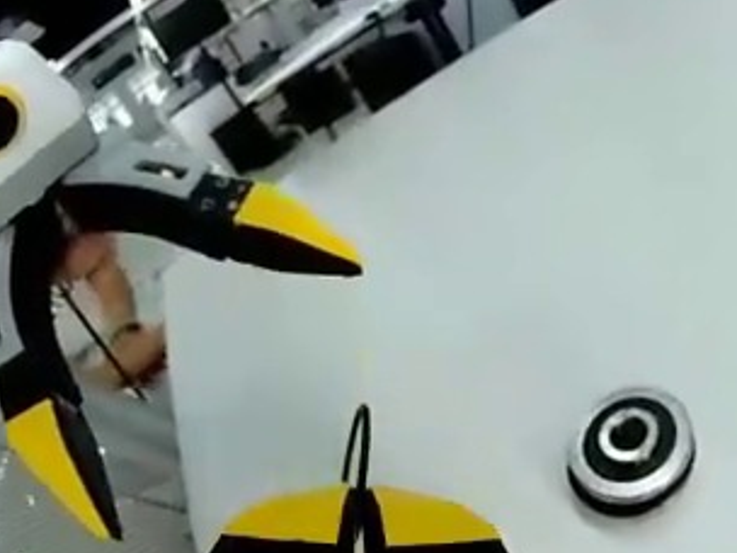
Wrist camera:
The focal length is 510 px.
> How far back from the lens is the wheel near 633,452?
a. 297 millimetres
b. 647 millimetres
c. 136 millimetres
d. 1409 millimetres
c
> Where along the depth axis is the spot at pixel 575,202, counting from the camera?
a. 282 millimetres
b. 49 millimetres
c. 158 millimetres
d. 88 millimetres
a
> Where along the depth axis is the spot at pixel 682,432, counting from the camera?
a. 132 millimetres
b. 218 millimetres
a
> In terms of depth, which comes first from the camera: the spot at pixel 209,425 or the spot at pixel 609,428?
a. the spot at pixel 609,428
b. the spot at pixel 209,425
a
> i need the depth for the spot at pixel 289,537
a. 155 millimetres
b. 80 millimetres
b
> Please verify whether the lens is less than 400 millimetres from the spot at pixel 701,122.
a. Yes
b. No
a
> Give me the range from the camera to the spot at pixel 692,413.
a. 152 millimetres
b. 473 millimetres
c. 268 millimetres
a
> Please give distance of the spot at pixel 692,413 from the wheel near 633,452.
a. 8 millimetres
b. 17 millimetres
c. 37 millimetres
d. 4 millimetres
c
